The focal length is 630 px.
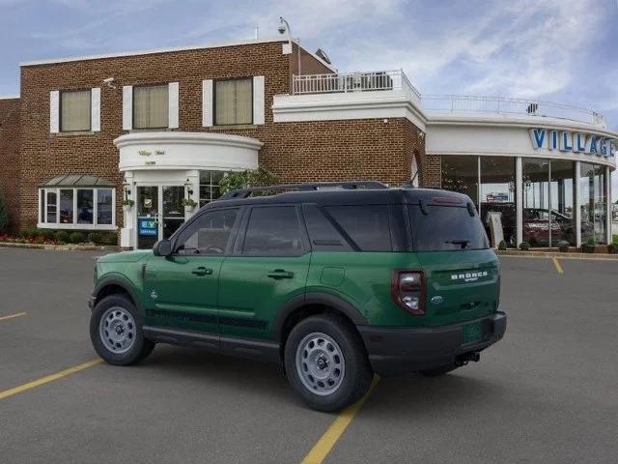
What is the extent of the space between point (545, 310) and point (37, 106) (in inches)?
895

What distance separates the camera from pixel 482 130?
24.0 m

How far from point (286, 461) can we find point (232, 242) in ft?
7.77

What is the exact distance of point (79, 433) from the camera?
15.1 ft

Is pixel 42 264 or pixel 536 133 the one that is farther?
pixel 536 133

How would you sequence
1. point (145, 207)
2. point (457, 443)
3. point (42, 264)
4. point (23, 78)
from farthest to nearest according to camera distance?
1. point (23, 78)
2. point (145, 207)
3. point (42, 264)
4. point (457, 443)

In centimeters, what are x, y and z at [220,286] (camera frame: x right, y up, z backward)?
(-81, -50, -576)

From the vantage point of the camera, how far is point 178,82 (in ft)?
78.0

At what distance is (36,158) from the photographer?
85.4ft

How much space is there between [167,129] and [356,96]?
763 cm

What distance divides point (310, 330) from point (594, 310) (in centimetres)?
702

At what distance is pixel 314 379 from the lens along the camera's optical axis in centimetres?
519

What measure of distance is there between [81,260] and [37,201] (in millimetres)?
8601

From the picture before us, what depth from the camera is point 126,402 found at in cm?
534

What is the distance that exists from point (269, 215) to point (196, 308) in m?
1.14

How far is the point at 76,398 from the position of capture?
17.9 feet

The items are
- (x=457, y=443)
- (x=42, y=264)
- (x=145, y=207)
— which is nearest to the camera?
(x=457, y=443)

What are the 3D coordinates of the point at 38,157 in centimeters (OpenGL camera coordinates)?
(-1119, 309, -2598)

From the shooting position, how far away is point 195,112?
2361cm

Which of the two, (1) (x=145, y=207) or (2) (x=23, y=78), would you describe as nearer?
(1) (x=145, y=207)

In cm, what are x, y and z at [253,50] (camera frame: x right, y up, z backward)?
(-201, 655, -2275)

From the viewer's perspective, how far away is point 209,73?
23.3 metres

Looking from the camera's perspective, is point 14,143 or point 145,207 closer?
point 145,207
